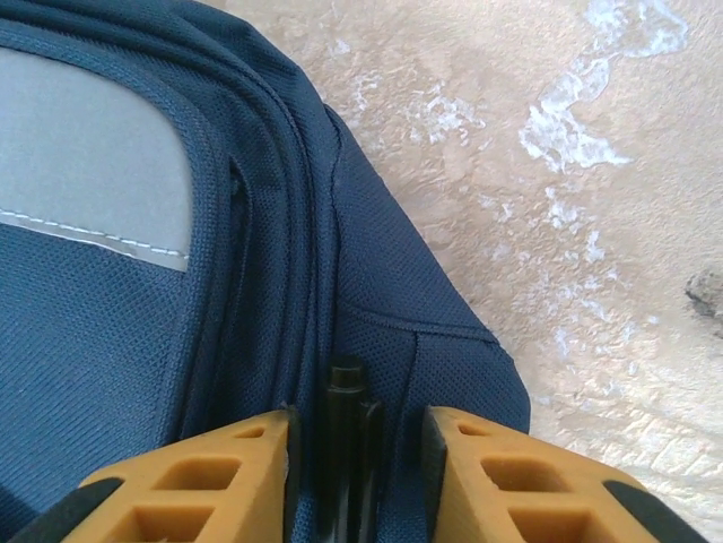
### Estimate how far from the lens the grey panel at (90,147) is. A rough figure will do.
3 inches

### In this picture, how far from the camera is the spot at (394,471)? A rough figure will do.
4 inches

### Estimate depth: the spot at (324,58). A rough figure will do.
6 inches

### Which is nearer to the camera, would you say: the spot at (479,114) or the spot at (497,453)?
the spot at (497,453)

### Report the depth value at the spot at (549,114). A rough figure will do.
5 inches

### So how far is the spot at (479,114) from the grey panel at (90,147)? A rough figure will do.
4 inches

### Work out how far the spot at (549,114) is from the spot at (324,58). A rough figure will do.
3 inches

